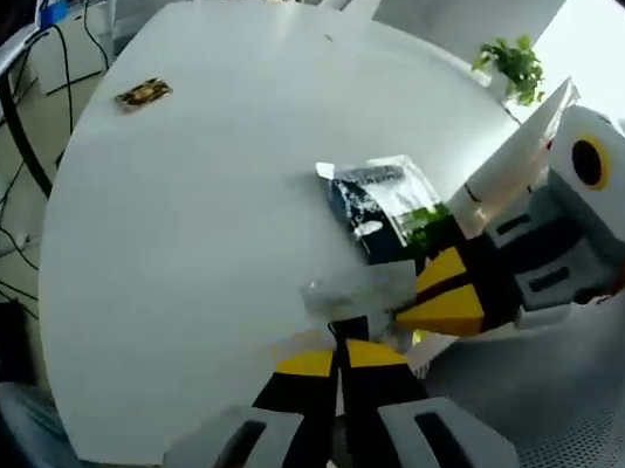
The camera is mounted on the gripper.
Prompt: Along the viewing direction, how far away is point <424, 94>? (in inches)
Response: approximately 15.6 in

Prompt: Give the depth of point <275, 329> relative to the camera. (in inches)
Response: approximately 5.4 in

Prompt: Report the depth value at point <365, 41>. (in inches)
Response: approximately 20.3 in

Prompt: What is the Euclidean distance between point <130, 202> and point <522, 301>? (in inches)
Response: approximately 9.9 in

